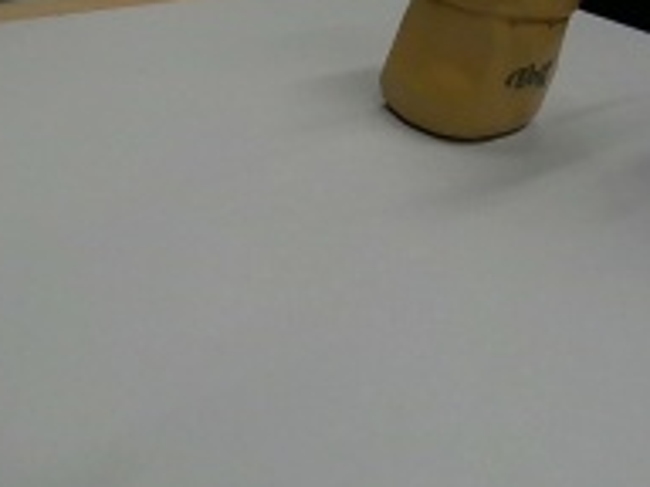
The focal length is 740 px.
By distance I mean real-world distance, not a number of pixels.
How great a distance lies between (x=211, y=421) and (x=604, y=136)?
29.0 centimetres

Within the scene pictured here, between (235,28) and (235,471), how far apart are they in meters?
0.345

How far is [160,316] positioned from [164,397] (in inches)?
1.37

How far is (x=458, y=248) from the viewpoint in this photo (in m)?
0.285

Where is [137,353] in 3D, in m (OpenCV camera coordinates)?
(-0.054, 0.032, 0.205)

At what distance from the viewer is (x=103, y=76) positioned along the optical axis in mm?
369

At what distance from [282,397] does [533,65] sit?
223 millimetres

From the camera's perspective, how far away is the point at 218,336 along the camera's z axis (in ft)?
0.717

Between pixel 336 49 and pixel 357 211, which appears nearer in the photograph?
pixel 357 211

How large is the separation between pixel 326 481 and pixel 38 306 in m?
0.102

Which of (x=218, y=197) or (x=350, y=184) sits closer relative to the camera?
(x=218, y=197)

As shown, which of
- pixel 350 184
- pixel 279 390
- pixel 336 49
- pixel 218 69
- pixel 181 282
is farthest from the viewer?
pixel 336 49

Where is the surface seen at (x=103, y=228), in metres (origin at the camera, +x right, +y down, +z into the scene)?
(-0.079, -0.005, 0.256)

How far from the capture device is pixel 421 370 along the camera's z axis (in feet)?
0.733

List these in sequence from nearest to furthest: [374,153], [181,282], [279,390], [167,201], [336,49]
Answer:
[279,390] < [181,282] < [167,201] < [374,153] < [336,49]

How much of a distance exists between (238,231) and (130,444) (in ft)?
0.350

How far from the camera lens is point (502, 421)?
0.695 feet

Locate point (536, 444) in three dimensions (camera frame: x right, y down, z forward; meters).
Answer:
(0.057, 0.055, 0.206)

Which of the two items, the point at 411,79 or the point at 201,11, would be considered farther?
the point at 201,11

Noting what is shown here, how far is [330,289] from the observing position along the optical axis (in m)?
0.249

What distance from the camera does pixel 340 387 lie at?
0.210 meters

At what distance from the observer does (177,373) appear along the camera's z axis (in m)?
0.202

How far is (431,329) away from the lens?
0.788 feet
